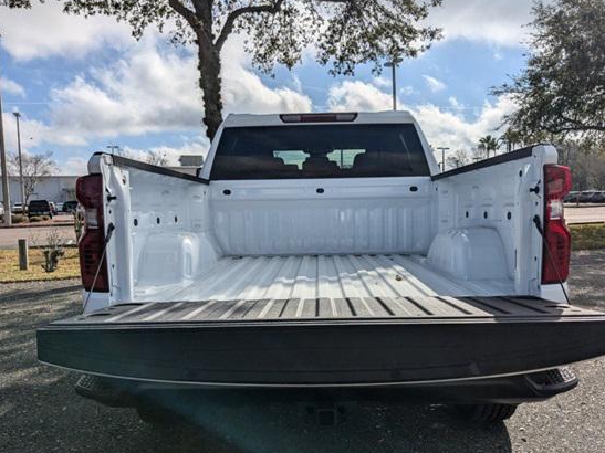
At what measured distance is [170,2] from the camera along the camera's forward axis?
9.71 m

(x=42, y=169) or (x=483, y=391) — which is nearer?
(x=483, y=391)

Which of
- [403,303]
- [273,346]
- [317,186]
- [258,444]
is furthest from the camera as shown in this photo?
[317,186]

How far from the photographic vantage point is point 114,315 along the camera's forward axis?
7.75 ft

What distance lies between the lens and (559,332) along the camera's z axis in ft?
6.71

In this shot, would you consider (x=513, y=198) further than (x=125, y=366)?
Yes

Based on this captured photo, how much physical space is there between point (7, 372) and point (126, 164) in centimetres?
289

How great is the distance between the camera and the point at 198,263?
364cm

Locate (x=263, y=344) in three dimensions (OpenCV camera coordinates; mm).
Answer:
(-158, 483, 2019)

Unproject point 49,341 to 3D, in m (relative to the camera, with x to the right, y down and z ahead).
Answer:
(-1.09, 0.50, 2.15)

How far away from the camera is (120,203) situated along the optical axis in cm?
272

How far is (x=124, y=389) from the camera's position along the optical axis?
7.35 ft

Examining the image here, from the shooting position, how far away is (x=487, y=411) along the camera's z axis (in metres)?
3.04

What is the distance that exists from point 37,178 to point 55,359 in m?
58.9

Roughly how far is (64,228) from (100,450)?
2839cm

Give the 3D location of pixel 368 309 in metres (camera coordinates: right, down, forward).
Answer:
(0.31, 0.39, 2.32)

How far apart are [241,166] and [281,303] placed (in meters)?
2.31

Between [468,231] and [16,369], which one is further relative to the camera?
[16,369]

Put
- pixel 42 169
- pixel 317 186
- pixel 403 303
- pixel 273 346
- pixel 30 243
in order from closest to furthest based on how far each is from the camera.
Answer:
pixel 273 346, pixel 403 303, pixel 317 186, pixel 30 243, pixel 42 169

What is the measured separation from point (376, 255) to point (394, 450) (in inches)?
71.5

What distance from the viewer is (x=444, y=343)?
2.00 metres

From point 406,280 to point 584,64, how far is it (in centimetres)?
1564

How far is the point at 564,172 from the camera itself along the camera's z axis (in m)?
2.47
